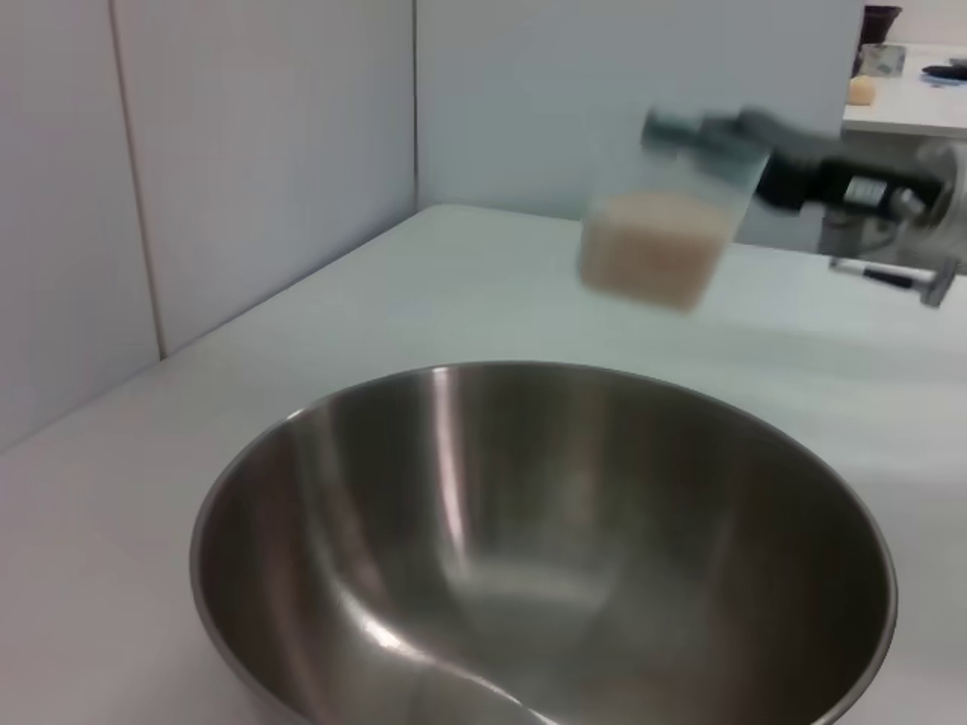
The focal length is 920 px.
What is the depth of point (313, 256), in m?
0.746
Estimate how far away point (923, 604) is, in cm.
39.9
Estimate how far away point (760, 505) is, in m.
0.355
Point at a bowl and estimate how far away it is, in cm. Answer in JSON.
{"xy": [488, 542], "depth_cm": 40.9}
